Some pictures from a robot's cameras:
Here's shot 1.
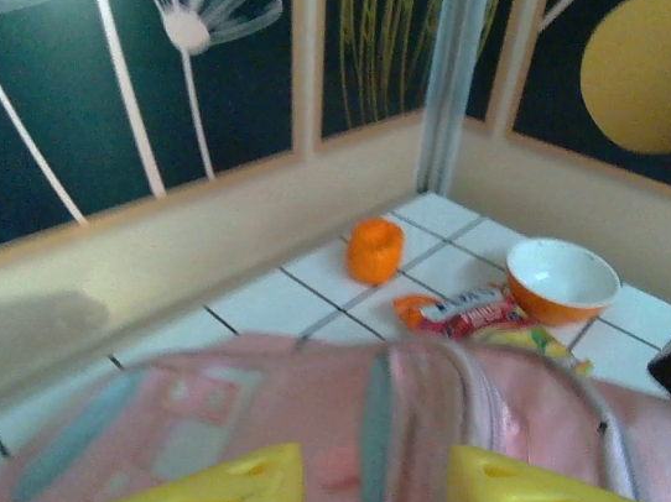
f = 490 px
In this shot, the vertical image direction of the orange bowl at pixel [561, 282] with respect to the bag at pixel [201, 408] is up.
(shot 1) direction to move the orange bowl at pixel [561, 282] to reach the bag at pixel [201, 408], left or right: left
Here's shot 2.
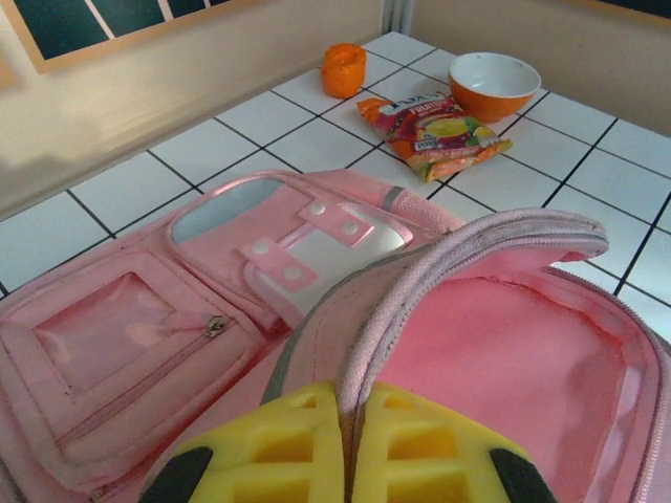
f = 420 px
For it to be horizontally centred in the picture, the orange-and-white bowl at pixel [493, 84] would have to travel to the left.
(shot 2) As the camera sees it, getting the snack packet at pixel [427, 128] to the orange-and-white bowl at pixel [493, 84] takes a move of 11.4 cm right, 9.0 cm up and 9.0 cm forward.
